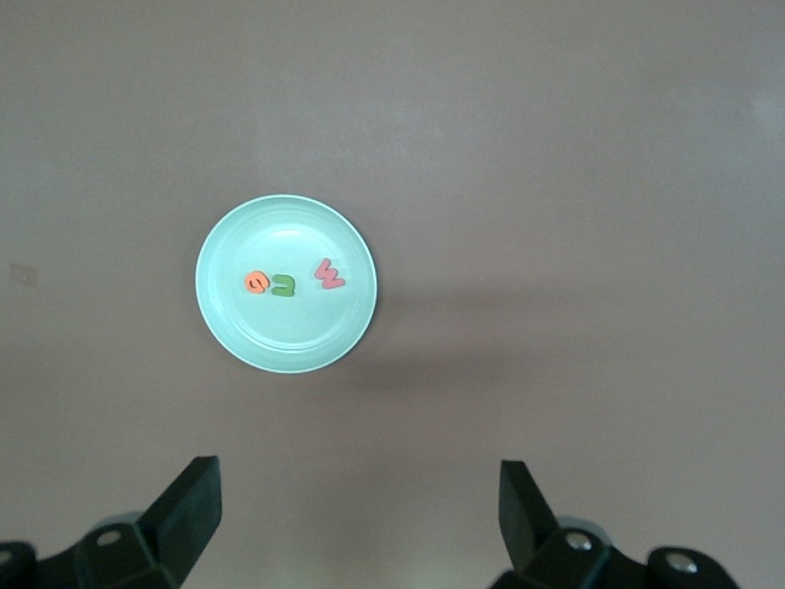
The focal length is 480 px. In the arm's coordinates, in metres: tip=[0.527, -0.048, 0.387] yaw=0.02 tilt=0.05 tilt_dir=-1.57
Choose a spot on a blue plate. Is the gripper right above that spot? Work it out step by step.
Blue plate: pixel (285, 269)
Spot straight below the gripper: (383, 294)
Offset right in the image: about -0.109 m
Offset up in the image: about 0.031 m
Image right, in the arm's axes = (cos(yaw), sin(yaw)) = (cos(0.02), sin(0.02)) = (1.000, 0.020)
Image up, in the arm's axes = (-sin(yaw), cos(yaw)) = (-0.020, 1.000)
Move = offset right * image right + offset up * image up = -0.109 * (1.000, 0.020) + 0.031 * (-0.020, 1.000) = (-0.110, 0.029) m
Target = tip + move = (0.527, -0.048) + (-0.110, 0.029) = (0.417, -0.019) m
Distance to move = sqrt((-0.110)^2 + 0.029^2) = 0.114 m
Lined up (within 0.02 m)? 0.114 >= 0.02, so no
